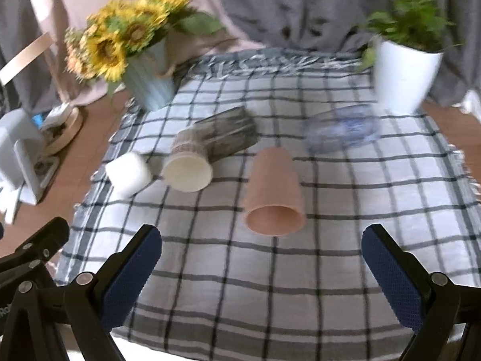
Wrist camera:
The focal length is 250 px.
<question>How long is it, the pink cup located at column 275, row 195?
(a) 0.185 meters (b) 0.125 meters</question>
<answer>b</answer>
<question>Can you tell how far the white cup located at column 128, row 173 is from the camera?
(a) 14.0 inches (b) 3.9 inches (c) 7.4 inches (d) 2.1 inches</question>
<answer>a</answer>
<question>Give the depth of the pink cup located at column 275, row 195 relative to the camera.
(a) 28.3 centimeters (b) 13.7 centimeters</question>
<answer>a</answer>
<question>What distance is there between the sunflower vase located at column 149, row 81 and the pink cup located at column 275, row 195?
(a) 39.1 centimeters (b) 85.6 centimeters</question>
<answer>a</answer>
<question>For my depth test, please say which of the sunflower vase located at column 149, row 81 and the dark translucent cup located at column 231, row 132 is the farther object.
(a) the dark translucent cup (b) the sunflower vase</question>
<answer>b</answer>
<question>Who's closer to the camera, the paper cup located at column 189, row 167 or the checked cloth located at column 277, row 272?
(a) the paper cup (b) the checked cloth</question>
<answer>b</answer>
